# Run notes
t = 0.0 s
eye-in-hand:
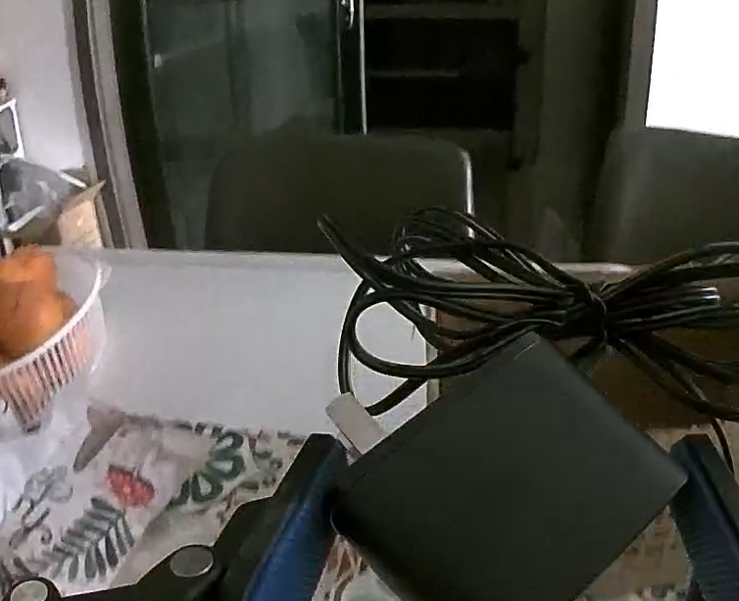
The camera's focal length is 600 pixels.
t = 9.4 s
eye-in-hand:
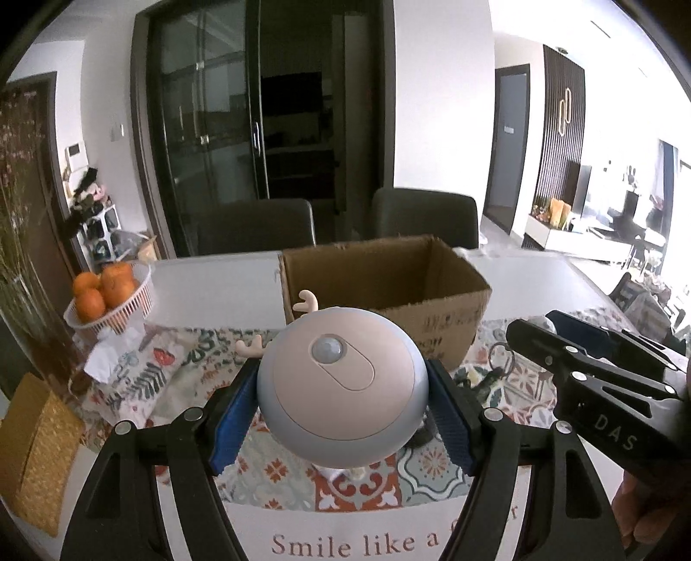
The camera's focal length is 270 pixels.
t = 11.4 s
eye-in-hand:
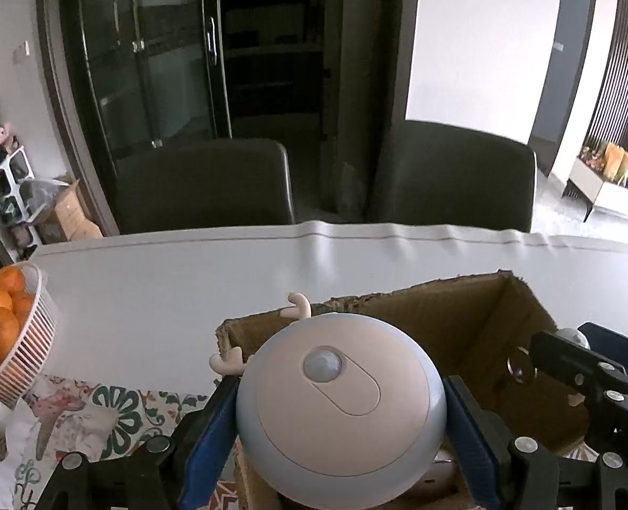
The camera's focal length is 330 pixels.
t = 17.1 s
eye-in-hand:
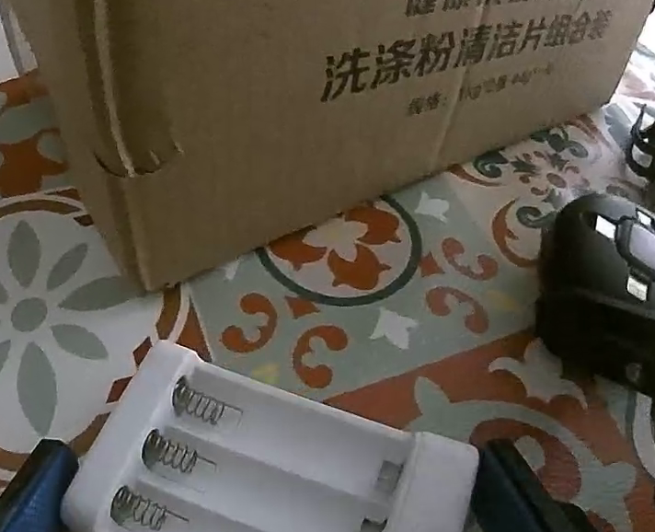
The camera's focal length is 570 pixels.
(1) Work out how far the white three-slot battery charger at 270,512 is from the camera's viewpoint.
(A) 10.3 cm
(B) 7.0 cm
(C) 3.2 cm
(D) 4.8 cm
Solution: A
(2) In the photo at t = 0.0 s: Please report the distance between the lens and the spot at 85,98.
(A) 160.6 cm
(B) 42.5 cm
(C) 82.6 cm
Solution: A
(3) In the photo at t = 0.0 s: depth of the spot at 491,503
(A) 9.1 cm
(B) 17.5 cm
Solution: A
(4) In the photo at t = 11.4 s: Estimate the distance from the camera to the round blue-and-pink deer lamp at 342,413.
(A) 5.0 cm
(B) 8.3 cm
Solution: B
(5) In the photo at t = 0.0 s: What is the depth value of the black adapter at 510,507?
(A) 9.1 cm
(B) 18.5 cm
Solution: A
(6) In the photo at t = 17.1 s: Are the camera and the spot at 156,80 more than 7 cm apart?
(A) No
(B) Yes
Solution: B
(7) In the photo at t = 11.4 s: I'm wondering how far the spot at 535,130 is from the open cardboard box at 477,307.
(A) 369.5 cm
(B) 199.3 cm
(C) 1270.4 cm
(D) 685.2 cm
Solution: A
